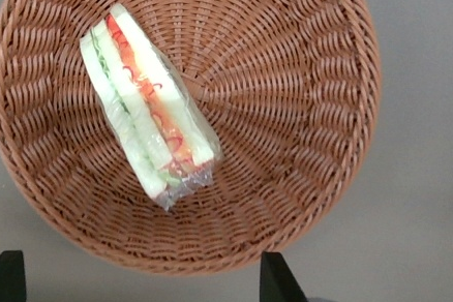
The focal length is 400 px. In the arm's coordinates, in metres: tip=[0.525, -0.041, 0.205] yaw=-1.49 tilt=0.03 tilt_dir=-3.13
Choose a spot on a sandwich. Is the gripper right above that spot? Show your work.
Sandwich: at (147, 119)
Spot straight below the gripper: (154, 194)
Error right in the image: about -0.005 m
Error up in the image: about 0.041 m
Image right, in the arm's axes = (cos(yaw), sin(yaw)) = (cos(-1.49), sin(-1.49)) = (0.081, -0.997)
Image up, in the arm's axes = (-sin(yaw), cos(yaw)) = (0.997, 0.081)
Move = error right * image right + error up * image up = -0.005 * (0.081, -0.997) + 0.041 * (0.997, 0.081) = (0.040, 0.008) m
Goal = tip + move = (0.525, -0.041) + (0.040, 0.008) = (0.565, -0.033) m
Distance to move = sqrt(0.040^2 + 0.008^2) = 0.041 m
Lined up (within 0.02 m)? 0.041 >= 0.02, so no
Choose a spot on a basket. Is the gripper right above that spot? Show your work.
Basket: at (297, 83)
Spot straight below the gripper: (154, 194)
Error right in the image: about 0.117 m
Error up in the image: about 0.054 m
Image right, in the arm's axes = (cos(yaw), sin(yaw)) = (cos(-1.49), sin(-1.49)) = (0.081, -0.997)
Image up, in the arm's axes = (-sin(yaw), cos(yaw)) = (0.997, 0.081)
Move = error right * image right + error up * image up = 0.117 * (0.081, -0.997) + 0.054 * (0.997, 0.081) = (0.063, -0.112) m
Goal = tip + move = (0.525, -0.041) + (0.063, -0.112) = (0.588, -0.153) m
Distance to move = sqrt(0.063^2 + (-0.112)^2) = 0.129 m
Lined up (within 0.02 m)? 0.129 >= 0.02, so no
